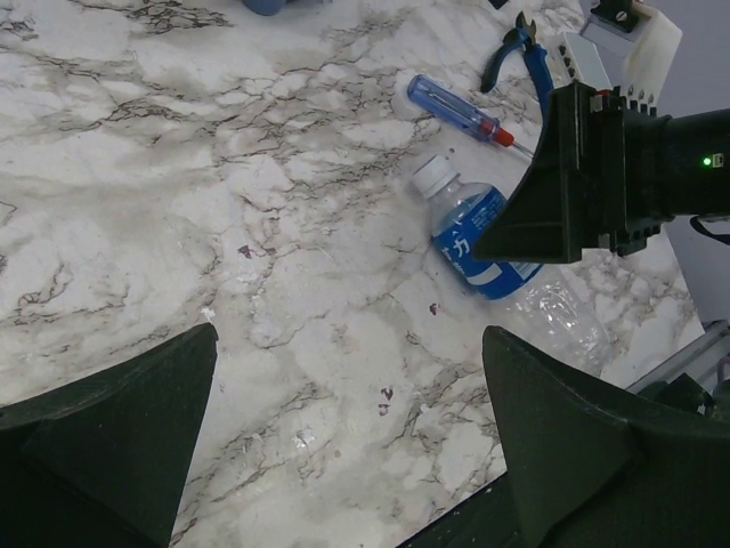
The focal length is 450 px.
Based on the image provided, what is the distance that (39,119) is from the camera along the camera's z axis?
238 millimetres

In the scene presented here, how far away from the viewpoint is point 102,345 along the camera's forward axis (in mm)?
229

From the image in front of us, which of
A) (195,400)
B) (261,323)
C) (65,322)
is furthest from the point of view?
(261,323)

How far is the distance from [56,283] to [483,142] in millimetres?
373

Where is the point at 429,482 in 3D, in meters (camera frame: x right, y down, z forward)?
(0.043, 0.142, 0.313)

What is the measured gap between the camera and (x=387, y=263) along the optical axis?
0.340 meters

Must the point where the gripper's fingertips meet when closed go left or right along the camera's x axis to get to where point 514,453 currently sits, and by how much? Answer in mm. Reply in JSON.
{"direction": "right", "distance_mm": 45}

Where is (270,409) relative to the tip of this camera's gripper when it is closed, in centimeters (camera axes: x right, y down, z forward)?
(-5.2, 5.9, 11.8)

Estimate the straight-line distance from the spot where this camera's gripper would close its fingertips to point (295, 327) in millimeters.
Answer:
145

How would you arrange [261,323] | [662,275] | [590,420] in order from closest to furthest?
[590,420], [261,323], [662,275]

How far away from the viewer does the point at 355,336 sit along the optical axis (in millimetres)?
310

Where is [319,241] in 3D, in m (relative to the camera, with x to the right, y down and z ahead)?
(-0.034, -0.027, 0.314)

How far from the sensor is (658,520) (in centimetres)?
6.3

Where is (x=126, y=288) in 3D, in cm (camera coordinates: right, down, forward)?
(-13.2, 0.5, 24.1)

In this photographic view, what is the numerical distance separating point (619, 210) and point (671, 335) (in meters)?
0.389

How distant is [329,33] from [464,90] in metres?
0.152

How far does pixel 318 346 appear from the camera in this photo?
11.55 inches

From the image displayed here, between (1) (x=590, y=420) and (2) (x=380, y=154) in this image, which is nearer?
(1) (x=590, y=420)

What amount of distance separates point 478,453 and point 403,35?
1.224ft

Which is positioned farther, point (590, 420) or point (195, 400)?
point (195, 400)

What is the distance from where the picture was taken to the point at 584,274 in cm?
47.8

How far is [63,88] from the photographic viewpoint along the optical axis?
9.79 inches

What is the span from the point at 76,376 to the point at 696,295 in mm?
747

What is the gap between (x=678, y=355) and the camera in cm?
54.4

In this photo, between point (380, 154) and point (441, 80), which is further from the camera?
point (441, 80)

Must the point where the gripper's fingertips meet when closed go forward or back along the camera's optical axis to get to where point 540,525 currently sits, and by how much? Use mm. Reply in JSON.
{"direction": "back", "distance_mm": 48}

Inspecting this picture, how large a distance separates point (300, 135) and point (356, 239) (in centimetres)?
8.6
